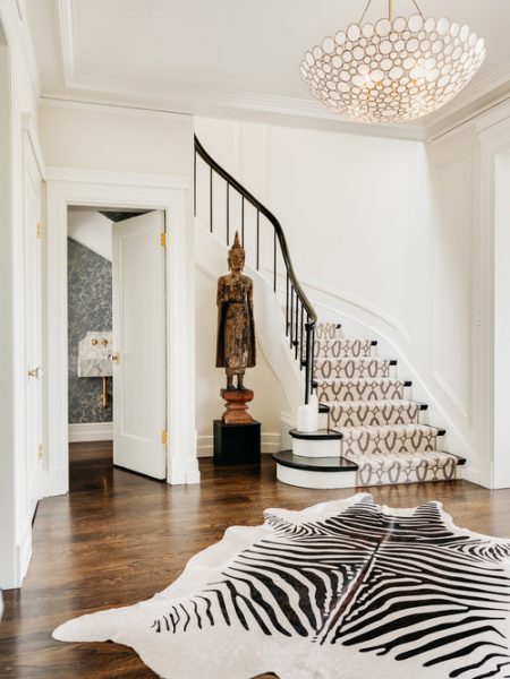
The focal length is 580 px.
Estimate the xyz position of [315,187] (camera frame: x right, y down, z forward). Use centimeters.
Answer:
(69, -174, 660)

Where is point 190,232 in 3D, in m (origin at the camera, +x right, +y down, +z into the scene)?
(-0.50, -0.84, 4.55)

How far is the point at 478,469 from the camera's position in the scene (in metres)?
4.50

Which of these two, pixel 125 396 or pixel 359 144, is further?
pixel 359 144

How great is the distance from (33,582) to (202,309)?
3184 millimetres

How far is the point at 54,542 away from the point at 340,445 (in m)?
2.30

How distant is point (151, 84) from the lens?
4.16m

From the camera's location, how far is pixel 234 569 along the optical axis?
272 centimetres

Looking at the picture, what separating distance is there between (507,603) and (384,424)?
2763mm

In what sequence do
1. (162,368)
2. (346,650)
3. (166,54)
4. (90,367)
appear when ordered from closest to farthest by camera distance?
(346,650), (166,54), (162,368), (90,367)

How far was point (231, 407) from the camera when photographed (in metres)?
5.16

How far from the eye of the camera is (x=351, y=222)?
6637 millimetres

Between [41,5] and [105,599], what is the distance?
2.97 metres

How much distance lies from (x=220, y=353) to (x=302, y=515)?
1.90m

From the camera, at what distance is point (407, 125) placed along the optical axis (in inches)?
191

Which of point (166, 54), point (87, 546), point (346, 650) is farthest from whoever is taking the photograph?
point (166, 54)

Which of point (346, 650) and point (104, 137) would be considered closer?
point (346, 650)

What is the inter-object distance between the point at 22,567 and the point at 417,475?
2976 mm

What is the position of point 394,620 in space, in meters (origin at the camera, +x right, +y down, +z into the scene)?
(0.54, 1.09, 2.25)

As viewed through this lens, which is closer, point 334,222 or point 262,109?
point 262,109

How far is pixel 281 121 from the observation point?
15.3 feet

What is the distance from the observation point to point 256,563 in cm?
281

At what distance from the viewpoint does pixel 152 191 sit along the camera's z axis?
443cm
